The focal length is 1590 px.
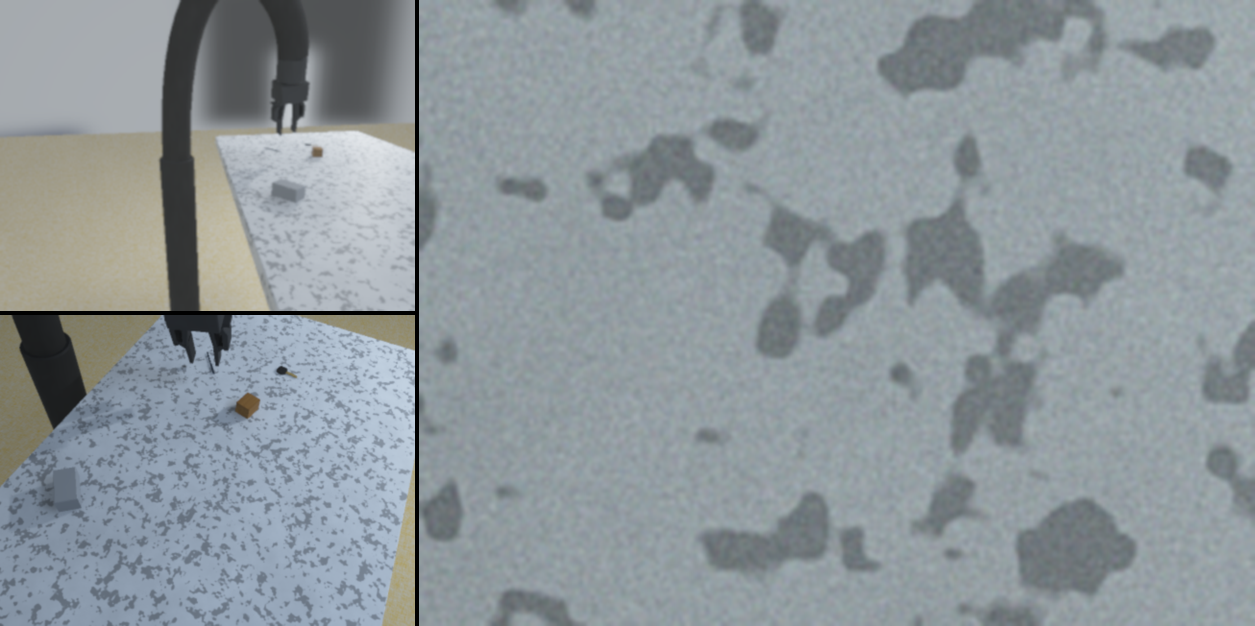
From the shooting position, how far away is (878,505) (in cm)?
18.1

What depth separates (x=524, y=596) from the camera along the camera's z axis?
0.174 metres

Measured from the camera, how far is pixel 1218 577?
7.46 inches

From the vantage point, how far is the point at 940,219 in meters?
0.179

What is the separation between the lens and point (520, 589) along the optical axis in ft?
0.571
